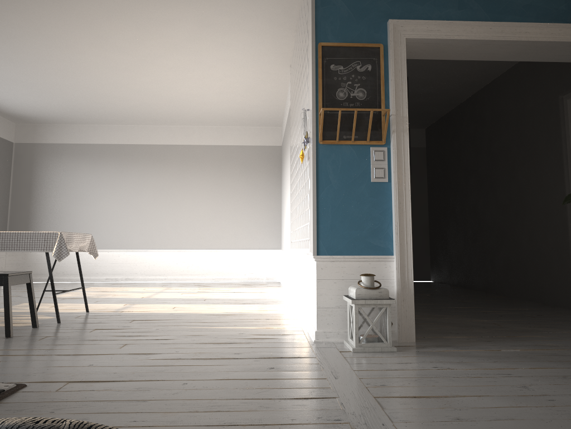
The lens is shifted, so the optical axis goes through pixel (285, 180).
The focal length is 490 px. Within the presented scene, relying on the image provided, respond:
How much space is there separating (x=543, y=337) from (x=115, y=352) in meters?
3.02

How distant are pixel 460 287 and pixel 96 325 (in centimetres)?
596

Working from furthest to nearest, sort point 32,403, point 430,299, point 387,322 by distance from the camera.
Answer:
point 430,299 → point 387,322 → point 32,403

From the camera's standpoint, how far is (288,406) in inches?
80.9

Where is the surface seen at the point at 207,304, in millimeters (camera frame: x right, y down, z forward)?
(-894, 1413, 5632)

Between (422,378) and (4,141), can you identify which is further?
(4,141)

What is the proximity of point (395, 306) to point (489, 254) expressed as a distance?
4172 mm

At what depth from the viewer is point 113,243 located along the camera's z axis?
932 centimetres

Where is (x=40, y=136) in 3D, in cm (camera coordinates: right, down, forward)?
(-472, -85, 952)

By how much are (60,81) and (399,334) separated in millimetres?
5968

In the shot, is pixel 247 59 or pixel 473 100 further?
pixel 473 100

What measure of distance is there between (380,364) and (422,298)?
3.77m

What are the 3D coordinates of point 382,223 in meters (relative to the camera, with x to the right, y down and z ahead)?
(0.70, 0.31, 3.57)

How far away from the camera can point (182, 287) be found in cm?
800

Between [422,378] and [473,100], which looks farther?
[473,100]

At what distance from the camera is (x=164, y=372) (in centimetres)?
260

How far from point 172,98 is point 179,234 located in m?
2.81

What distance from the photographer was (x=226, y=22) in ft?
17.0

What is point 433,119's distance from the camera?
362 inches

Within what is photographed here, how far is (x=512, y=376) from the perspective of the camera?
100 inches

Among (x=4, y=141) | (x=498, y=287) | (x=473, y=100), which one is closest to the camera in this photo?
(x=498, y=287)

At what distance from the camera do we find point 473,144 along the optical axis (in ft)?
25.1

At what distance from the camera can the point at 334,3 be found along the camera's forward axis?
378cm
